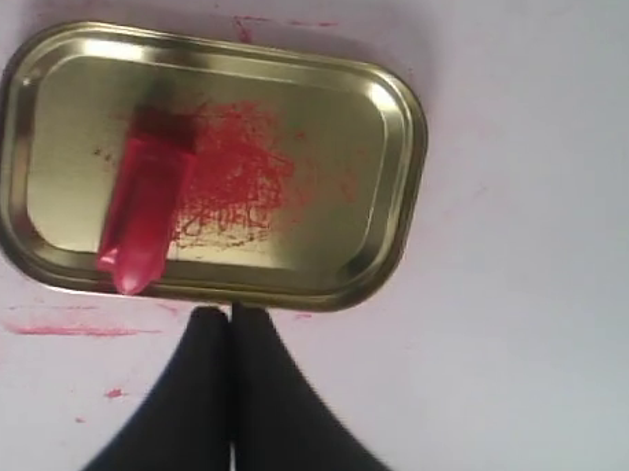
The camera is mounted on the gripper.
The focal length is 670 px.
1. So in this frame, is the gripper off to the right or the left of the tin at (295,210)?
left
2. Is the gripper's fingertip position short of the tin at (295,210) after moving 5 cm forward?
yes
